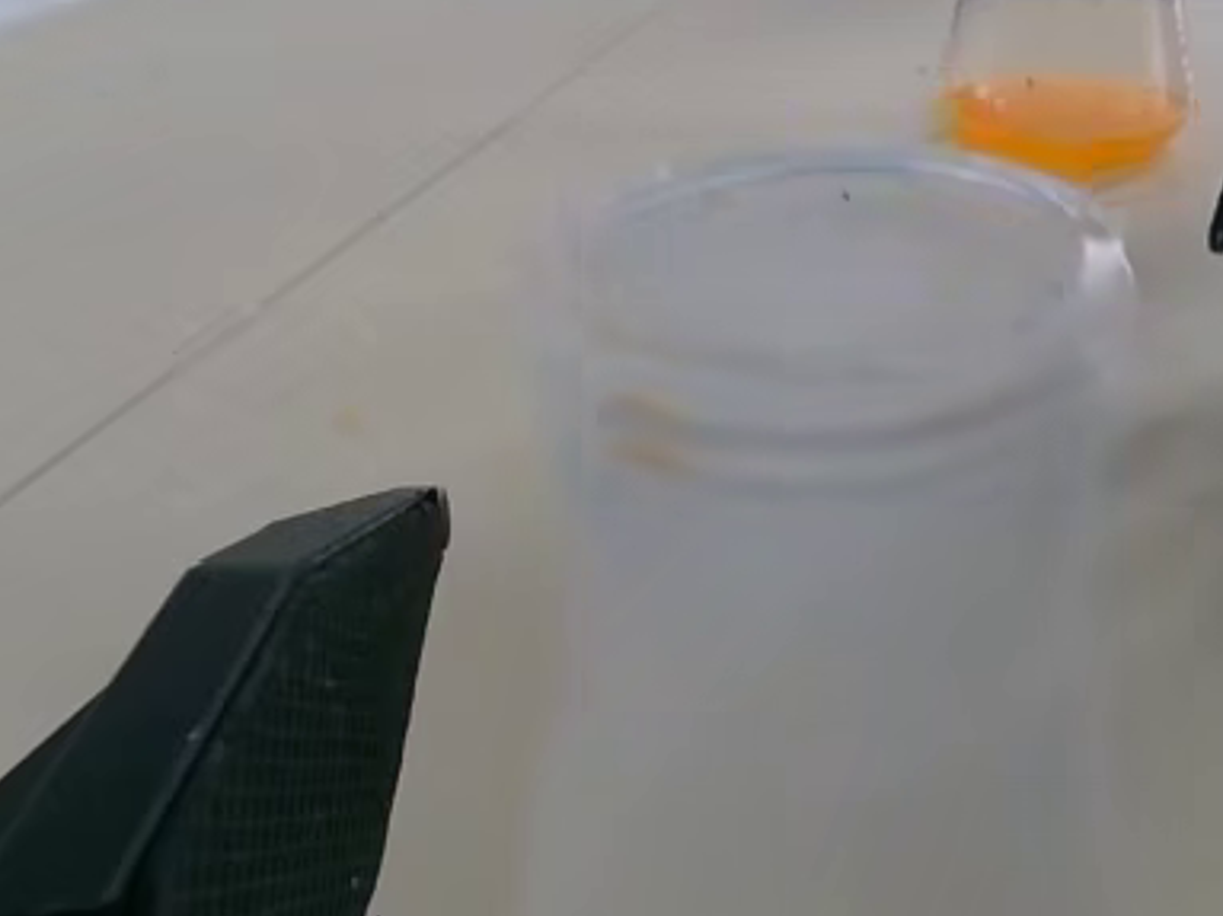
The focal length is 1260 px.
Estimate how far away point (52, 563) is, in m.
0.28
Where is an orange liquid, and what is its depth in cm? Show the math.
Location: (1058, 122)
Edge pixels: (946, 130), (1176, 130)
Apparent size = 1176 - 946 = 230 px
Physical size ≈ 8.1 cm
Distance from the camera = focal length · physical size / apparent size = 1260 · 8.1 / 230 = 44.4 cm
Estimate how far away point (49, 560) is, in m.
0.28
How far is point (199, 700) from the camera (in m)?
0.06
